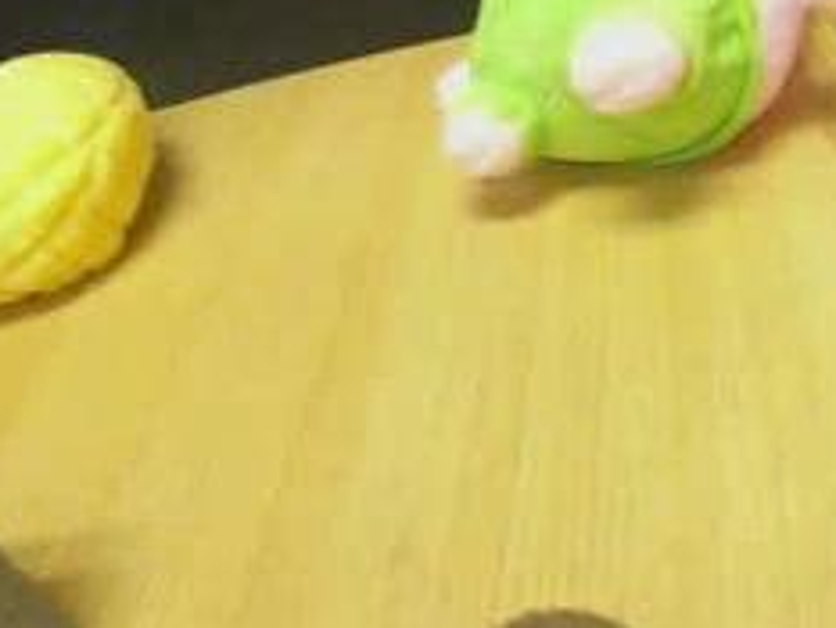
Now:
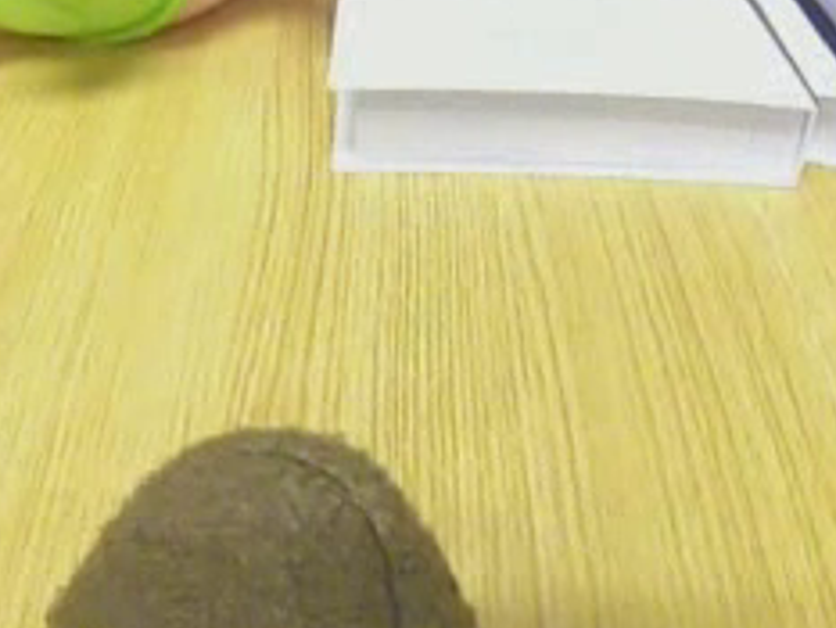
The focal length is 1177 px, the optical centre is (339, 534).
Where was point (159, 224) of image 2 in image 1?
[822, 355]
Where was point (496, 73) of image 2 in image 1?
out of view
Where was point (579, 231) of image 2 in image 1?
out of view
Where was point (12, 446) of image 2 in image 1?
[755, 603]
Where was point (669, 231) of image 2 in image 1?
out of view
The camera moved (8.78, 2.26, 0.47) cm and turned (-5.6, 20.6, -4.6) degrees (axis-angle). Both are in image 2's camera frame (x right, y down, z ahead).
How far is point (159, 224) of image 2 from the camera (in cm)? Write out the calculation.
In image 1: (822, 355)
Lens distortion: too large to triangulate
Depth ≈ 37.4 cm
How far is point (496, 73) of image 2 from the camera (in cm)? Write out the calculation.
In image 1: out of view, so can't triangulate
Depth ≈ 36.0 cm
